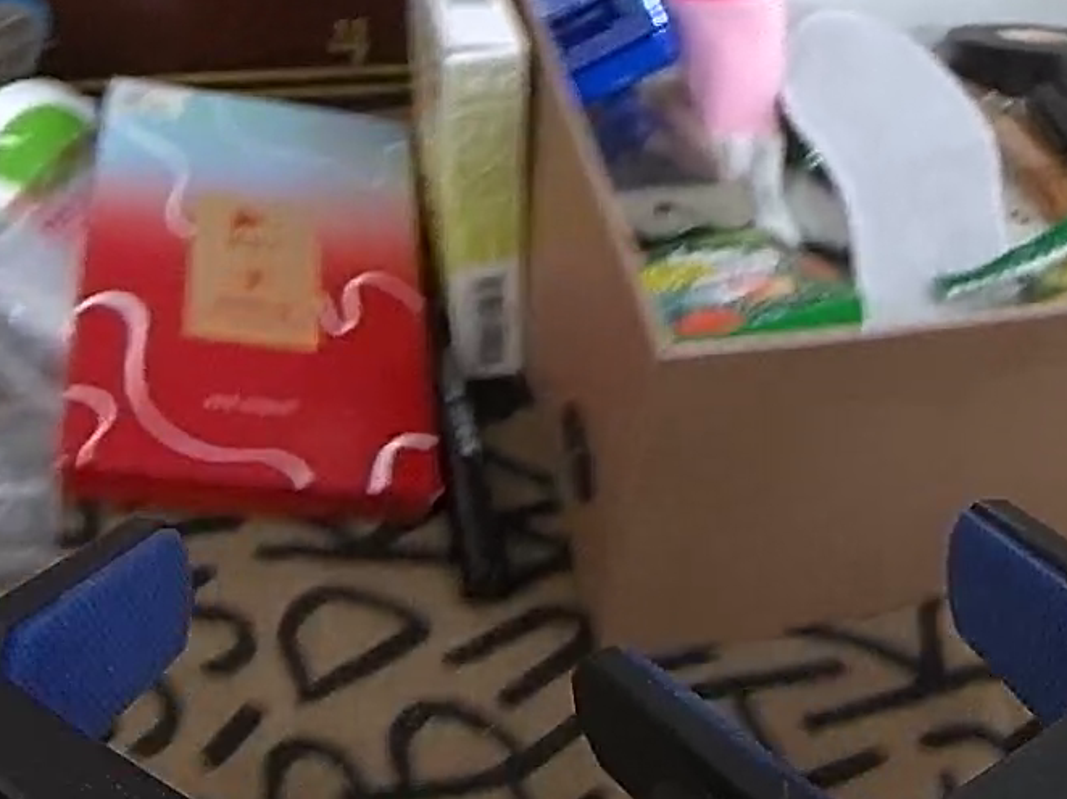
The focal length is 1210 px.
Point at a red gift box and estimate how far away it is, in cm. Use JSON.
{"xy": [244, 335], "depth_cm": 31.8}
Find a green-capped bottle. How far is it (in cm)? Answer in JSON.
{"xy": [8, 144], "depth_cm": 35.8}
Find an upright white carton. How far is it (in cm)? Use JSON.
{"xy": [466, 144], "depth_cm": 30.8}
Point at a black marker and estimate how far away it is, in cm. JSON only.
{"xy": [484, 496], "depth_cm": 31.6}
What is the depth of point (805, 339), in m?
0.223
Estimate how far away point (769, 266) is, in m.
0.334
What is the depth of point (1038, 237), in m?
0.341
